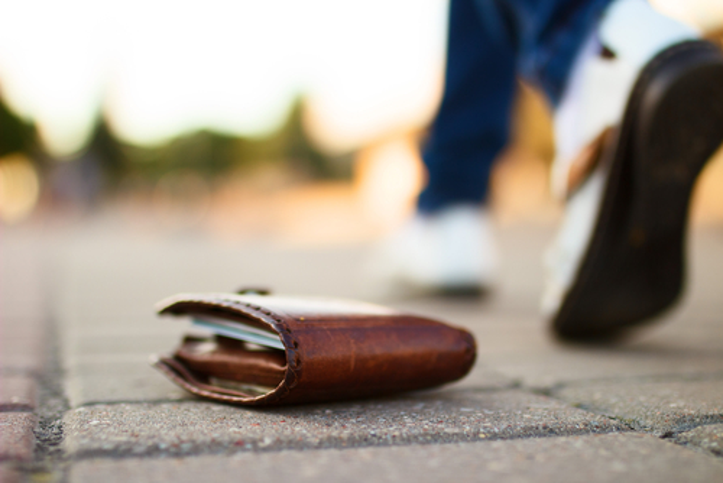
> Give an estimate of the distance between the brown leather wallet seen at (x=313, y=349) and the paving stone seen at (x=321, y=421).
Approximately 27 mm.
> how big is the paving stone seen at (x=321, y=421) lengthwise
Approximately 202 mm.
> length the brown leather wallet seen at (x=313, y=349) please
Approximately 124 mm.
